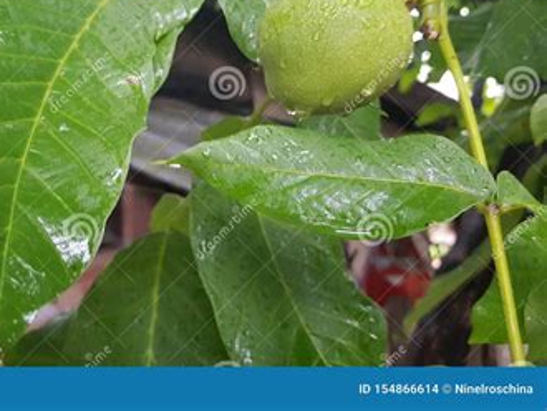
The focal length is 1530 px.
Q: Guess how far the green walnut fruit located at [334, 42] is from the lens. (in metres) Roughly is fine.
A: Its depth is about 0.44 metres.
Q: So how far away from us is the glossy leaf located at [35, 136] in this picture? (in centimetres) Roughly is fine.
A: Around 41 centimetres.
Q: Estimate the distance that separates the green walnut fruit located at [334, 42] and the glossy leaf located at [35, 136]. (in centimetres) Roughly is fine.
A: ~9 centimetres
